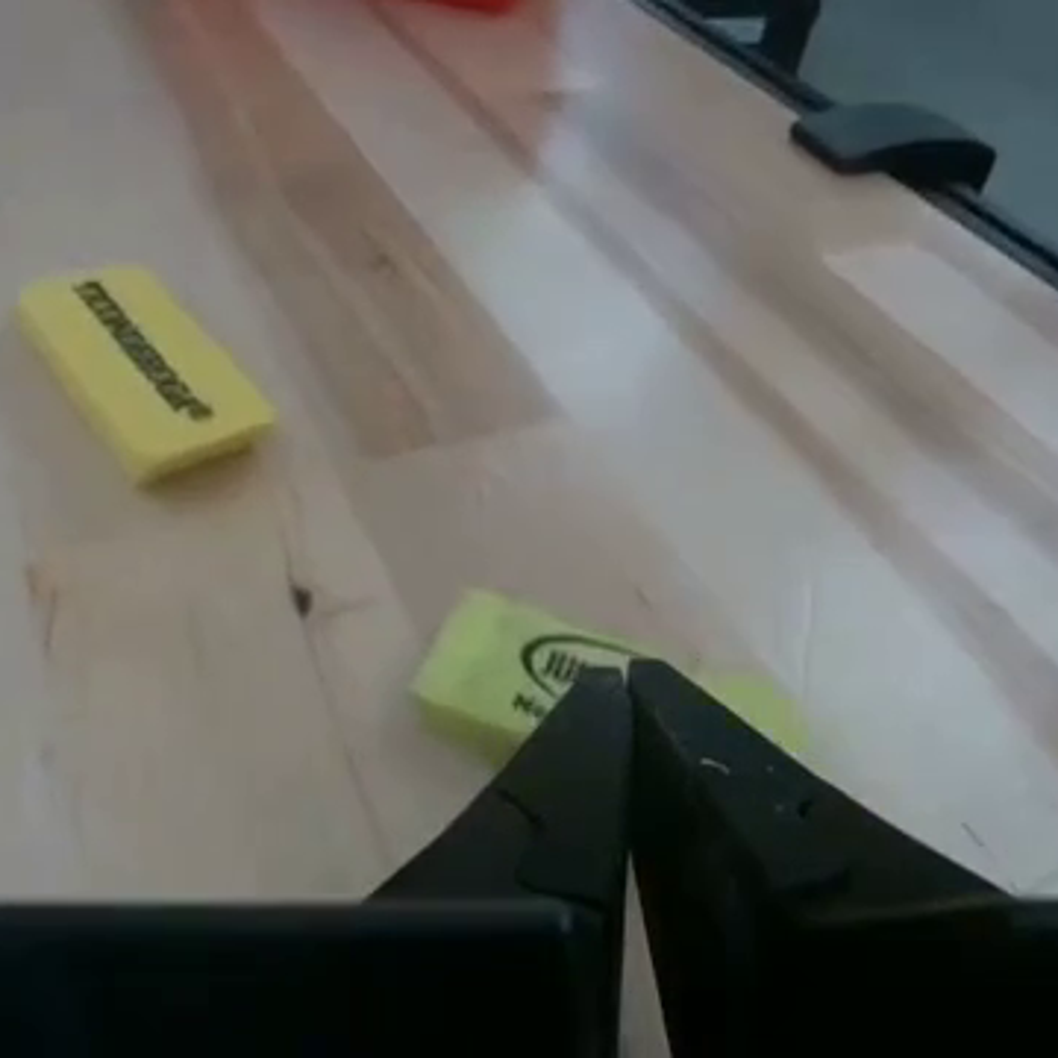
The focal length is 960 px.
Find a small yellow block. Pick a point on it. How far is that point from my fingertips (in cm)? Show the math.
Where the fingertips would meet: pixel (632, 704), depth ≈ 11.0 cm
Small yellow block: pixel (157, 383), depth ≈ 14.9 cm
Forward = object depth − fingertip depth = 14.9 − 11.0 = 3.9 cm
Right of the fingertips ≈ -7.1 cm
Down from the fingertips ≈ -4.3 cm
Total distance = √(forward² + right² + down²) = √(3.9² + (-7.1)² + (-4.3)²) = 9.2 cm
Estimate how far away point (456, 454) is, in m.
0.164
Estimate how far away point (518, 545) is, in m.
0.150
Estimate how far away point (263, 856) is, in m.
0.110
